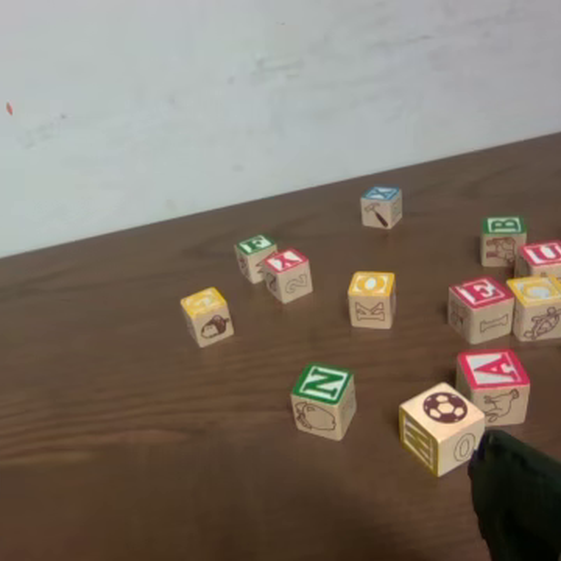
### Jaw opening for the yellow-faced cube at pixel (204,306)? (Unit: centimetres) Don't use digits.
three centimetres

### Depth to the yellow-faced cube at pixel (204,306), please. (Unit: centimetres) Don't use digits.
thirty-nine centimetres

